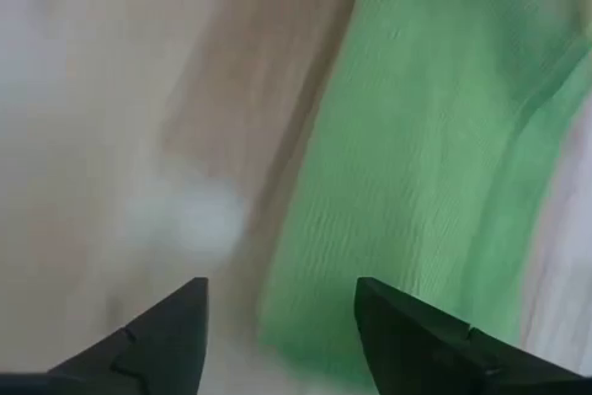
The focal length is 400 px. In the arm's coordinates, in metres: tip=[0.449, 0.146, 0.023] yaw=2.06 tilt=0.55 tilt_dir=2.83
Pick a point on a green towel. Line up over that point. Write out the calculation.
Green towel: at (463, 79)
Going straight down, the gripper lands at: (238, 278)
Error right in the image ≈ 0.111 m
Error up in the image ≈ 0.085 m
Image right, in the arm's axes = (cos(yaw), sin(yaw)) = (cos(2.06), sin(2.06)) = (-0.470, 0.883)
Image up, in the arm's axes = (-sin(yaw), cos(yaw)) = (-0.883, -0.470)
Move = error right · image right + error up · image up = 0.111 · (-0.470, 0.883) + 0.085 · (-0.883, -0.470) = (-0.127, 0.058) m
New position = tip + move = (0.449, 0.146) + (-0.127, 0.058) = (0.322, 0.204) m
Length of the move = √((-0.127)² + 0.058²) = 0.140 m
Lined up already (within 0.02 m)? 0.140 ≥ 0.02, so no
